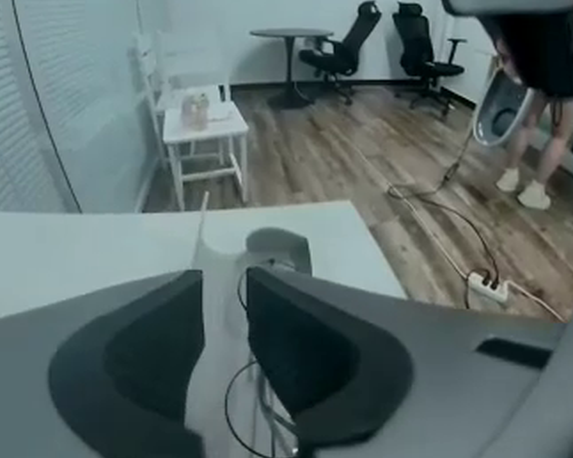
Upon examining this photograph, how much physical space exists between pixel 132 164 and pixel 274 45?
6.649 feet

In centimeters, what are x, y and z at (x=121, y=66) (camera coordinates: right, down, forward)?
(-73.1, -70.6, 89.0)

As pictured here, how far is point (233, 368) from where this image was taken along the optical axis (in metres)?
0.160

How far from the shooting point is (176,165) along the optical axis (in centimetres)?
107.8

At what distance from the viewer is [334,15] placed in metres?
2.204

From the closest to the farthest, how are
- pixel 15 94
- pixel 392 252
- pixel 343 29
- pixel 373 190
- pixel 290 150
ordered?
pixel 15 94, pixel 392 252, pixel 373 190, pixel 290 150, pixel 343 29

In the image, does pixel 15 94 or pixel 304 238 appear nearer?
pixel 304 238

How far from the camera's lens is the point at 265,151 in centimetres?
170.1

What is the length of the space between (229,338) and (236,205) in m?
1.180

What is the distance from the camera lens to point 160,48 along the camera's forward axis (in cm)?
98.8

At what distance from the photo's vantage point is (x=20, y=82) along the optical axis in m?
0.351

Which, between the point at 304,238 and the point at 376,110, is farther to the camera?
the point at 376,110

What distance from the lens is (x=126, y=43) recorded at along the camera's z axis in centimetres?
90.7

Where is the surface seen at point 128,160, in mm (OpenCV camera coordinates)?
(-737, -293, 1083)

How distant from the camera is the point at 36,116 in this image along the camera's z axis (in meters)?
0.432

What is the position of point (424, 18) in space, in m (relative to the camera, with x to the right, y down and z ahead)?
(1.663, -2.118, 2.273)

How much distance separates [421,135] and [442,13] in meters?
1.839

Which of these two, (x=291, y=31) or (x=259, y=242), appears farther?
(x=291, y=31)

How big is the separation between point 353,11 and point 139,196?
2.764 m

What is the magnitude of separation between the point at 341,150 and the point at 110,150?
1.429 m

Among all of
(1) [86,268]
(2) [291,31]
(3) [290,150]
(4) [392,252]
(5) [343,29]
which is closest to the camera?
(1) [86,268]

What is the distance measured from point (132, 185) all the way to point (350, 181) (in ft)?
3.868

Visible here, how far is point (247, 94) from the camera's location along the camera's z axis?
2.451 metres
